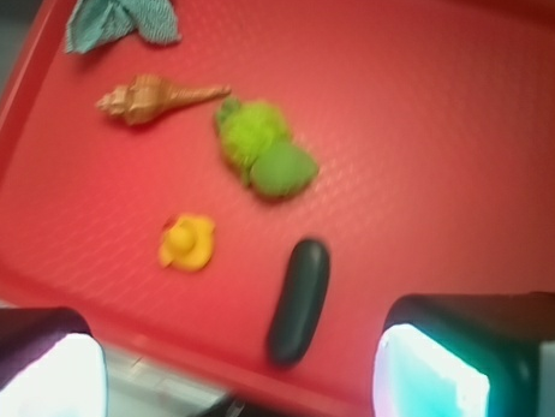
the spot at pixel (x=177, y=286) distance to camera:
0.240 meters.
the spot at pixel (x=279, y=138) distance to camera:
0.232 meters.
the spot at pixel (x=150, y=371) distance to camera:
0.234 meters.
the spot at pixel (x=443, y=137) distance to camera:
0.263 meters.
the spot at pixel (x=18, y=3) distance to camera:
0.276 meters.
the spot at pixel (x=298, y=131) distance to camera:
0.260 meters.
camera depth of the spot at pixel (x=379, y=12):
0.277 meters.
